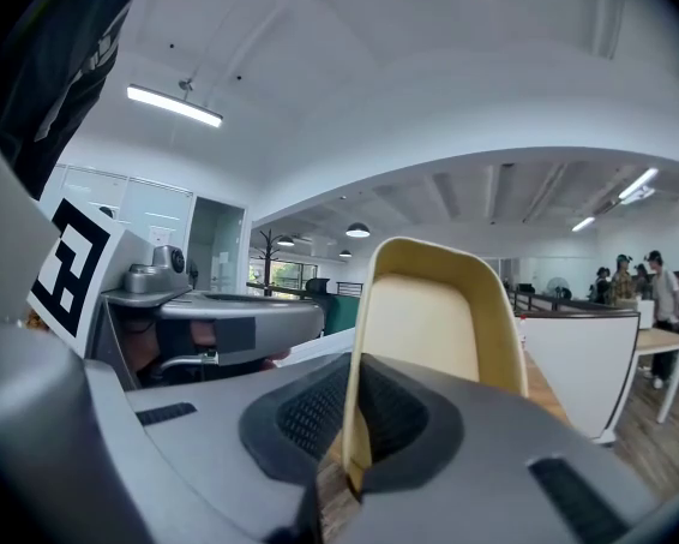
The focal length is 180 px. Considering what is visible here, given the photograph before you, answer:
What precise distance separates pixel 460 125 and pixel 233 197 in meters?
3.34

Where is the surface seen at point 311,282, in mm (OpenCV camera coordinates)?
(-295, 113, 1897)

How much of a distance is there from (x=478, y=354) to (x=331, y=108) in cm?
312.1

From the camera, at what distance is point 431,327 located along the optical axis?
0.14 metres

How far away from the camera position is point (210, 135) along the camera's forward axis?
2272 mm

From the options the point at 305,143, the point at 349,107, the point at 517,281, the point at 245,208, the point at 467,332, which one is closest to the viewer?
the point at 467,332

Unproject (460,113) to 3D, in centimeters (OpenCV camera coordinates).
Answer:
(96.1, -131.6, 101.1)

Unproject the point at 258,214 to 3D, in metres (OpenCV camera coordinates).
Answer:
(-1.467, -1.024, 3.090)

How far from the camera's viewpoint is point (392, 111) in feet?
4.73

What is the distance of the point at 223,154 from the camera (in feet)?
8.48

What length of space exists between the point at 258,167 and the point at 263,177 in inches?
8.21

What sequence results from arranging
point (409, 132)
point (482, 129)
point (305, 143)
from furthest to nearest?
point (305, 143)
point (409, 132)
point (482, 129)

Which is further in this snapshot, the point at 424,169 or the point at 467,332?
the point at 424,169

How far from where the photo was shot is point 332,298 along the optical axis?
1.68 meters

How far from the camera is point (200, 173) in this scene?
2402mm

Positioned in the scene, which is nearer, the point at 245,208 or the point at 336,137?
the point at 336,137

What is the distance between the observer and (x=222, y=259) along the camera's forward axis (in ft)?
10.85

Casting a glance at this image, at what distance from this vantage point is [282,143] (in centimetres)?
283.9

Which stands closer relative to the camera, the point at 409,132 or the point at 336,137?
the point at 409,132

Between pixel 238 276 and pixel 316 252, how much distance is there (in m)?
2.66

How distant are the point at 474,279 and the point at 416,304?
6.5 centimetres

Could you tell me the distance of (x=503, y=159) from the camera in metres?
0.90

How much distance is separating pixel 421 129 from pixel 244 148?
122.31 inches
